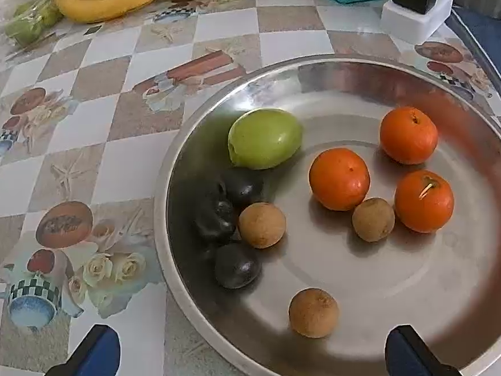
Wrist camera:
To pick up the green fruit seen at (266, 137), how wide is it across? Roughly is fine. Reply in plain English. 49 mm wide.
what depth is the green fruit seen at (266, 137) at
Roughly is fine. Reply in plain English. About 210 mm.
